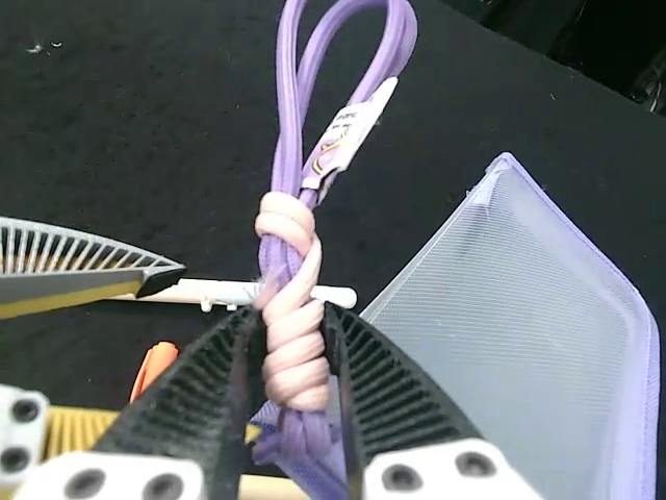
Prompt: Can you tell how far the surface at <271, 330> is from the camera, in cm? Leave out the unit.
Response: 12.0

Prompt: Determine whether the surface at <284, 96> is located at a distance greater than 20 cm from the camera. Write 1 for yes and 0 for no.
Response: 0

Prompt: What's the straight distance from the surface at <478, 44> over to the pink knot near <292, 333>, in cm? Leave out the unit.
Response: 34.2

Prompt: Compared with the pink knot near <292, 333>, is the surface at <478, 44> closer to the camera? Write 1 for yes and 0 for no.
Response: 0

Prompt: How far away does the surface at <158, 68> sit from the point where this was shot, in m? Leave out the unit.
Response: 0.339

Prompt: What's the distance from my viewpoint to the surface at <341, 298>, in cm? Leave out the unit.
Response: 25.0

